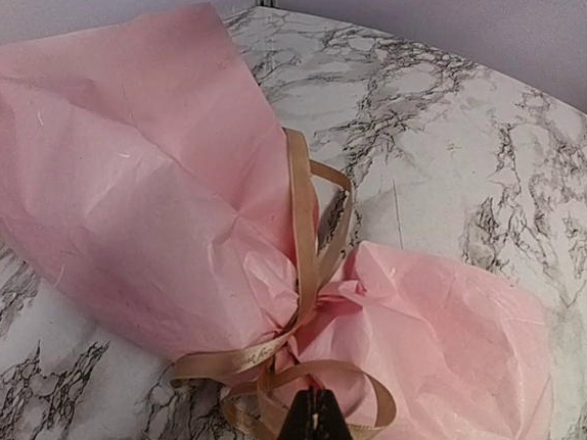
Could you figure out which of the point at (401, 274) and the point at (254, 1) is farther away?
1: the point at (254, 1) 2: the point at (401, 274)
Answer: 1
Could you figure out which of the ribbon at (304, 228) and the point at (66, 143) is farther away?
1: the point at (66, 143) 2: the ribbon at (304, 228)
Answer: 2
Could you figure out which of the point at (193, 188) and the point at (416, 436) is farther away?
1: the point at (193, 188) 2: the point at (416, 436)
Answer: 1
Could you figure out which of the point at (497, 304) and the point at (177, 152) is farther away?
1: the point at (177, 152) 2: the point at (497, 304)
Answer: 1
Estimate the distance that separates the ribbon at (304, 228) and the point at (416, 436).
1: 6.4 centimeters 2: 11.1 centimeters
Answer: 2
